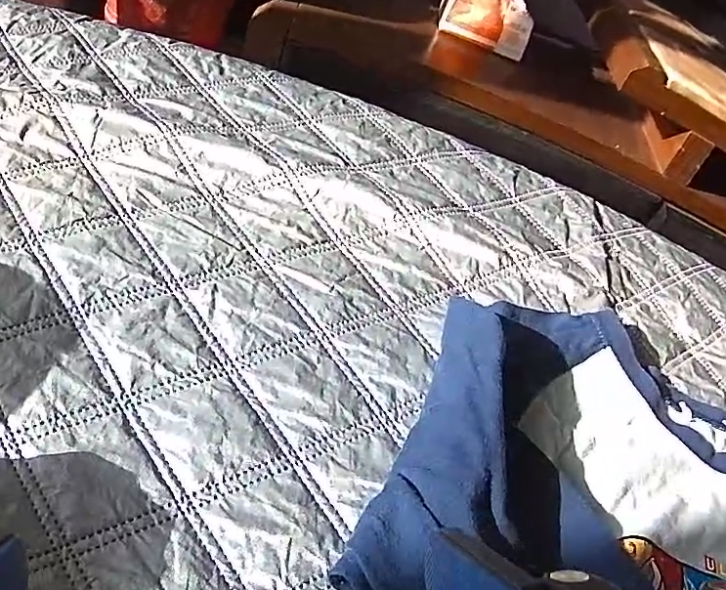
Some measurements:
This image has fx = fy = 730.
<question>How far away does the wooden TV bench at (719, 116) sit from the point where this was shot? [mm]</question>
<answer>892</answer>
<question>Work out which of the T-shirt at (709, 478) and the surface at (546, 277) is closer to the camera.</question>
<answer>T-shirt at (709, 478)</answer>
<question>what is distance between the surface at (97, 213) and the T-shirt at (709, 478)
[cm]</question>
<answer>36.3</answer>
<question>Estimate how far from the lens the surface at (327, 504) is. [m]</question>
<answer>0.284</answer>
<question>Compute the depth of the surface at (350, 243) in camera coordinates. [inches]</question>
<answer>15.8</answer>
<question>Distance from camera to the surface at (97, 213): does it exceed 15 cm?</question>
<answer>yep</answer>
